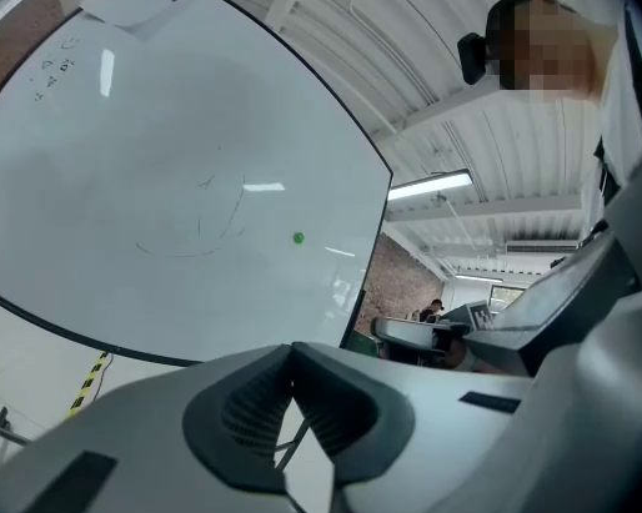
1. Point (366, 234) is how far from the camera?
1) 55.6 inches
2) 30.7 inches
2
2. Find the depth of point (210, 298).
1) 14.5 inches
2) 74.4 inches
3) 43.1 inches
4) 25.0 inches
1
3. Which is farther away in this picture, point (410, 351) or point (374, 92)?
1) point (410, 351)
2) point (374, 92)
2
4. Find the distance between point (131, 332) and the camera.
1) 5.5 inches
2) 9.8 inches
2
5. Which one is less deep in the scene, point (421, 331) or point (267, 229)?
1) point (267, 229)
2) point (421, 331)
2
